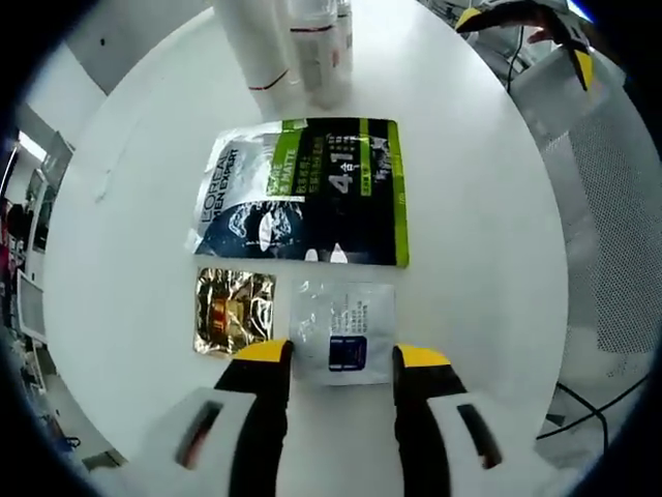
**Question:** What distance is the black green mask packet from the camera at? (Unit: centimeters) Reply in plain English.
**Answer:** The black green mask packet lies at roughly 14.2 cm from the camera.

